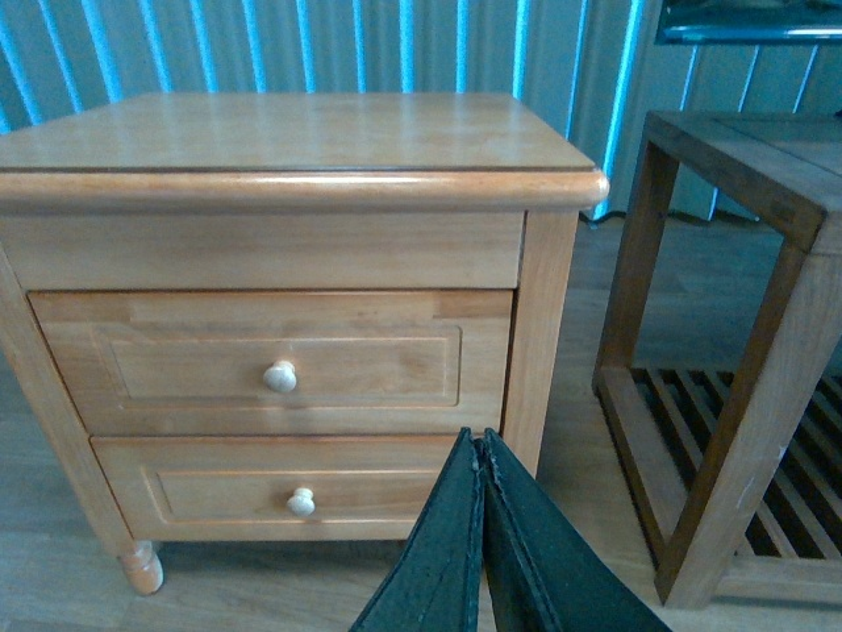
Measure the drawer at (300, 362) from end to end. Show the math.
Physical size ~ 36.9 cm
Edge pixels: (58, 364), (506, 362)
Size in the image = sqrt((506 - 58)**2 + (364 - 362)**2) = 448 px
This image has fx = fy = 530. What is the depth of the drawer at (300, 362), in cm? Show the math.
Depth = focal length * physical size / size in the image = 530 * 36.9 / 448 = 43.7 cm
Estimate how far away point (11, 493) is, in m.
0.745
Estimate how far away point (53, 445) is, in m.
0.475
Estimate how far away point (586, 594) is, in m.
0.061
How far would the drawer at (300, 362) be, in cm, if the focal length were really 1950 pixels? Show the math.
Depth = focal length * physical size / size in the image = 1950 * 36.9 / 448 = 160.6 cm
